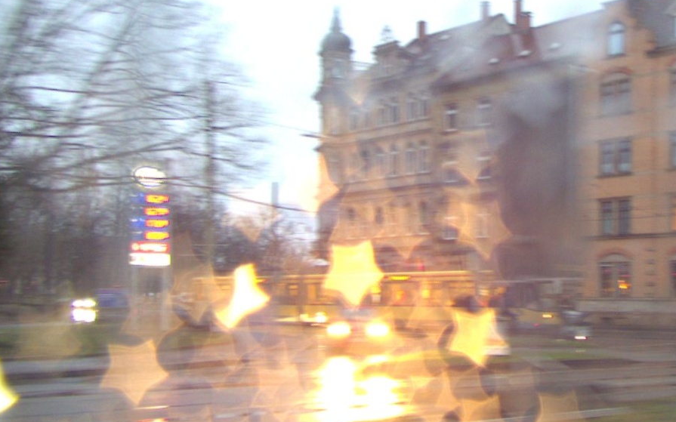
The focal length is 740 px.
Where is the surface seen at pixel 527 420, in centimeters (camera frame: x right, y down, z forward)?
(179, 190, 675)

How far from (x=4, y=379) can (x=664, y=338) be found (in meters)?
33.6

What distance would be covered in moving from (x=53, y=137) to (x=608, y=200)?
31.0 metres

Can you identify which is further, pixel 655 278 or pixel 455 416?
pixel 655 278

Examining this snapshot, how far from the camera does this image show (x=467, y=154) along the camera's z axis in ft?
165

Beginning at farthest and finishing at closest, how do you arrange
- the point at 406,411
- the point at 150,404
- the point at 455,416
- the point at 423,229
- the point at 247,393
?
the point at 423,229 > the point at 247,393 > the point at 406,411 > the point at 455,416 > the point at 150,404

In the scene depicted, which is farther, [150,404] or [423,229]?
[423,229]

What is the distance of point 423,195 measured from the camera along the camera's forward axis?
2076 inches

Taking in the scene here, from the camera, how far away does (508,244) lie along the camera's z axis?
7.95 metres

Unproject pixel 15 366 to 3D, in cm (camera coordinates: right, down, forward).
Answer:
(-729, 342, 1731)

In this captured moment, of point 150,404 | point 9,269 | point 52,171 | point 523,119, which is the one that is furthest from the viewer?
point 9,269

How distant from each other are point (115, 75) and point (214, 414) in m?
4.60

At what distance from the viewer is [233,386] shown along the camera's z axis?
41.1 feet

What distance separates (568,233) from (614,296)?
3774cm

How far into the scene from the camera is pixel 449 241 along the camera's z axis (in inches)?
1998

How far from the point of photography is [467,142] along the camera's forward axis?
165 feet

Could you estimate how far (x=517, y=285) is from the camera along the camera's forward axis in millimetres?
7664

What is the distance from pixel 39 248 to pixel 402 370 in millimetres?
15922

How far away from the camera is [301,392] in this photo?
11.4m

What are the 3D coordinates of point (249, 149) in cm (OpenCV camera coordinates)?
(-272, -181, 2399)

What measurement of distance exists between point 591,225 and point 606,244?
1.49m

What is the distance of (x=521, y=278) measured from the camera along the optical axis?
7695 mm
